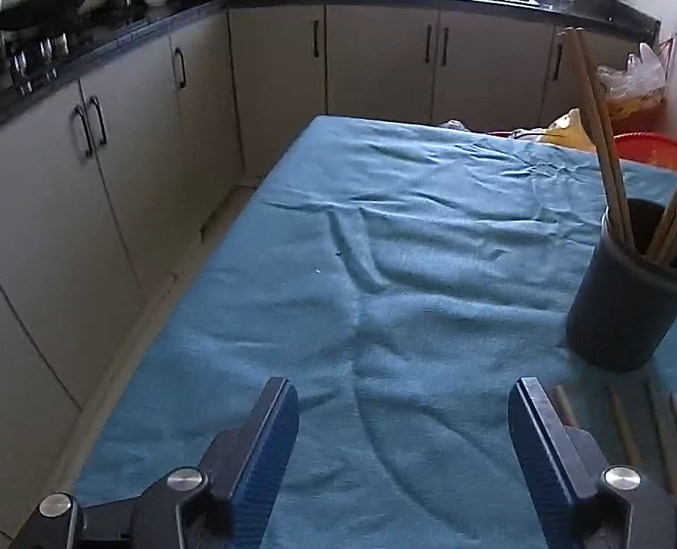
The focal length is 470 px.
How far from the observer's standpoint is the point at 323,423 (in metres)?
0.27

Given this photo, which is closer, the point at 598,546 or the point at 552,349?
the point at 598,546

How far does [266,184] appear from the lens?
48.3 centimetres

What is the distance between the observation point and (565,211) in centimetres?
44.2

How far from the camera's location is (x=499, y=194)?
1.534 feet

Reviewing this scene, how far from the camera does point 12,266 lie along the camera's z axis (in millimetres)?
778

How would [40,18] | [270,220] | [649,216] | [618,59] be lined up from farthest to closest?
[618,59]
[40,18]
[270,220]
[649,216]

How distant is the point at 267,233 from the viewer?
1.372 feet

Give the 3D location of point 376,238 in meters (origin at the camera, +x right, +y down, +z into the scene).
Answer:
(0.033, -0.032, 0.411)

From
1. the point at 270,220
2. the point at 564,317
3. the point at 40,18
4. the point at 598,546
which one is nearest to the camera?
the point at 598,546

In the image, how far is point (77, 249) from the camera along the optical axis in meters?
0.97

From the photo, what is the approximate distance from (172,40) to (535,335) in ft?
4.20

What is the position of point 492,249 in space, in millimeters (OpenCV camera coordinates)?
(135, -22, 397)

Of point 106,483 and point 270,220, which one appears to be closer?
point 106,483

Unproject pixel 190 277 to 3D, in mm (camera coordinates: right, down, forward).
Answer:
(-489, 12, 1489)

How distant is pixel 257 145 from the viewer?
1.76m

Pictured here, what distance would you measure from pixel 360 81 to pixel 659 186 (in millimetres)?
1185

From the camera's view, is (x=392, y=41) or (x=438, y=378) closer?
(x=438, y=378)

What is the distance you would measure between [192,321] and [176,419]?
3.36 inches

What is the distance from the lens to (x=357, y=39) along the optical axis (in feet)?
4.55

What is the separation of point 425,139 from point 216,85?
3.830 feet

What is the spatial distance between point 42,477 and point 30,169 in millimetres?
677

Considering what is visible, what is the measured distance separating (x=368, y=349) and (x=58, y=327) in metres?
0.92
